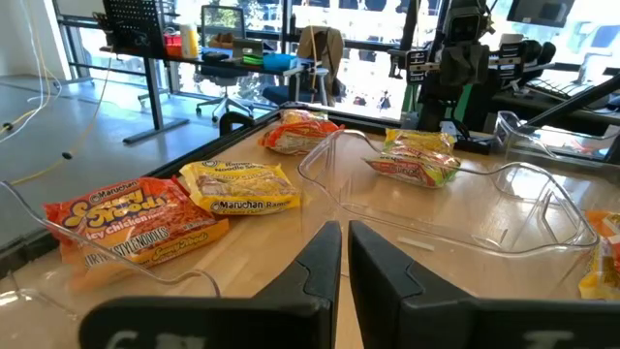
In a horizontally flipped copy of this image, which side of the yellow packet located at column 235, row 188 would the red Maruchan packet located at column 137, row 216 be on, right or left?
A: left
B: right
B
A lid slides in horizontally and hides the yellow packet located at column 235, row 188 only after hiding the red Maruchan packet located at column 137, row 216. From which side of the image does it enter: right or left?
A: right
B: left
B
